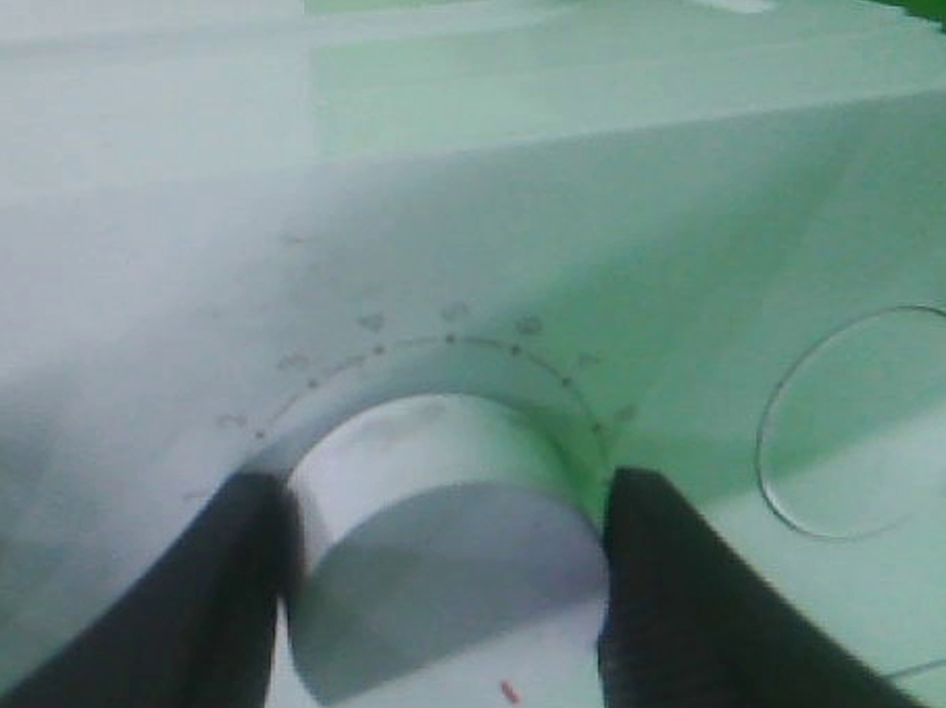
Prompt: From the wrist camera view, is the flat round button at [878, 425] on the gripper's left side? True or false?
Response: false

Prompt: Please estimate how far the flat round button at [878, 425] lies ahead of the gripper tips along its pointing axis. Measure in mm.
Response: around 15 millimetres

